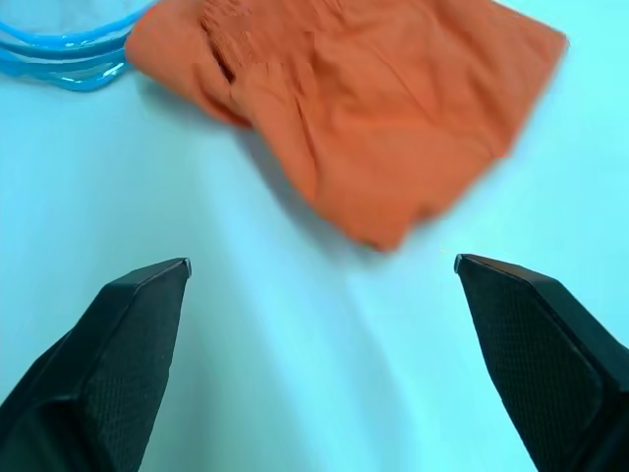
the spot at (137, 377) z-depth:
7 cm
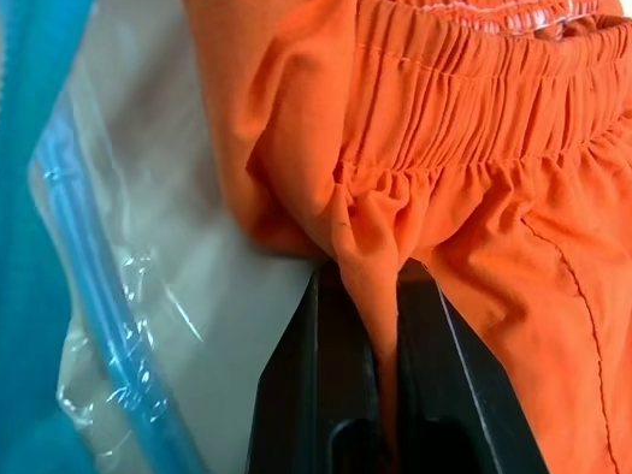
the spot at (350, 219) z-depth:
8 cm
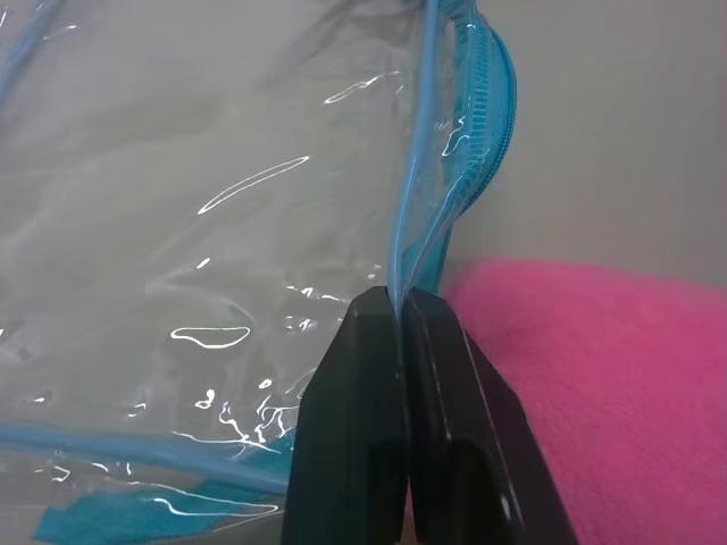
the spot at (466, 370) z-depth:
7 cm
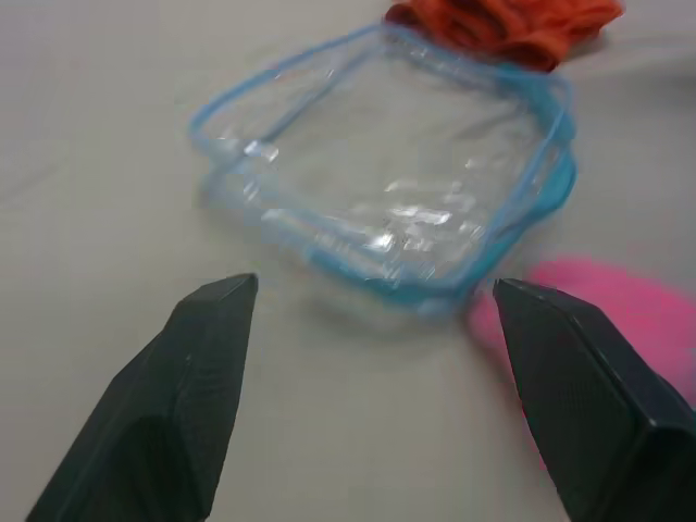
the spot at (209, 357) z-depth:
7 cm
